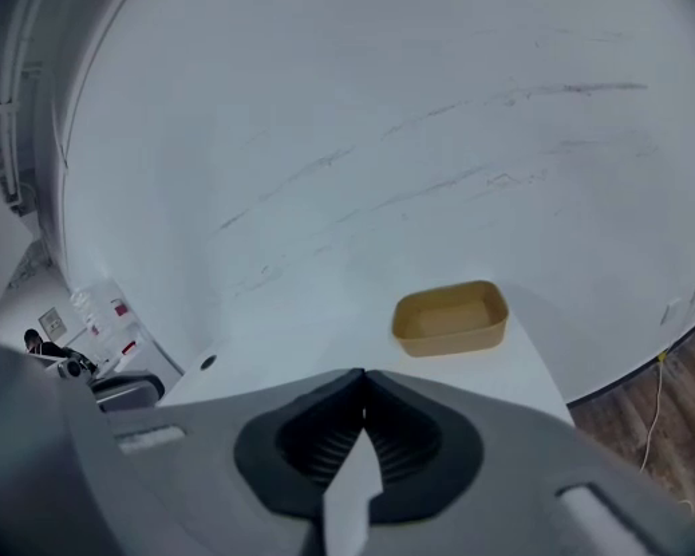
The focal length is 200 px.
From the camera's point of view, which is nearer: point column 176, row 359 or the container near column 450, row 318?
the container near column 450, row 318
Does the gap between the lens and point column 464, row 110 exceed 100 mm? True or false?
true
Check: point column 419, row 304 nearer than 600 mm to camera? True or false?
true
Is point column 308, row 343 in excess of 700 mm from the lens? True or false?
false
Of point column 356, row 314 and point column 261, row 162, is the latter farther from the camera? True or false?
false
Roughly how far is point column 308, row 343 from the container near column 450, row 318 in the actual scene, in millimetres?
306 mm
